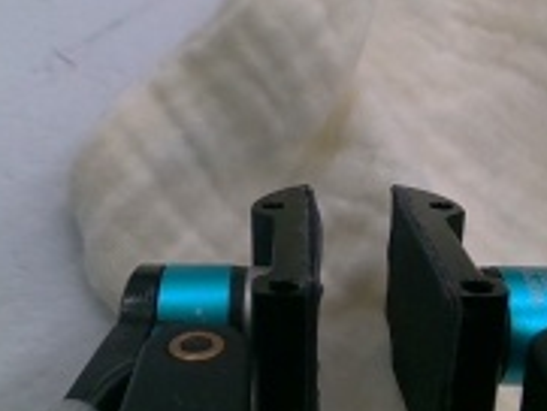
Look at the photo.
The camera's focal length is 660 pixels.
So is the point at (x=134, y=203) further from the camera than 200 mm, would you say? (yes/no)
No
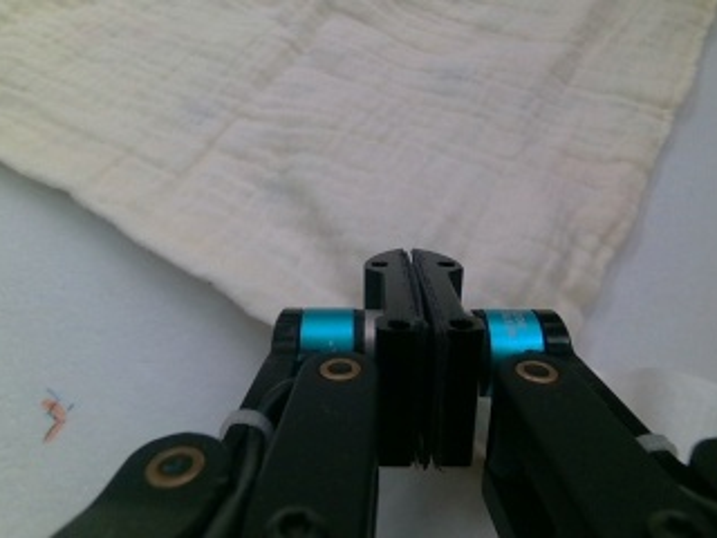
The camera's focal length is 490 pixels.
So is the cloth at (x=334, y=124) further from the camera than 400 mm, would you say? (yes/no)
No
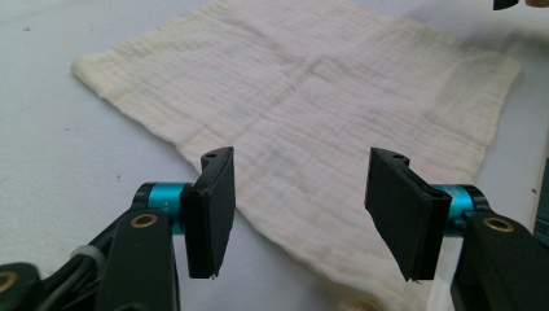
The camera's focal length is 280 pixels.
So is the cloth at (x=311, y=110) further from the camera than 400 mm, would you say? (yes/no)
No
